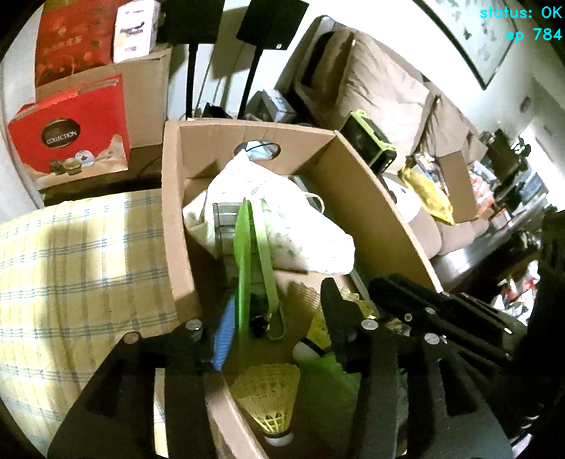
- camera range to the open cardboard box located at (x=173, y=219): 13 cm.
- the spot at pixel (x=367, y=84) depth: 61 cm.
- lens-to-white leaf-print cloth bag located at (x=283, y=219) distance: 21 cm.
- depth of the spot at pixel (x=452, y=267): 136 cm.
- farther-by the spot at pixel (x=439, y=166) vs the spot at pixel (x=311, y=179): 51 cm.
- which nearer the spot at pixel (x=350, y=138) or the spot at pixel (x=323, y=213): The spot at pixel (x=323, y=213).
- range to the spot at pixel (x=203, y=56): 62 cm.
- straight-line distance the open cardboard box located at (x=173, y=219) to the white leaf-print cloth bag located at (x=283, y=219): 10 cm.
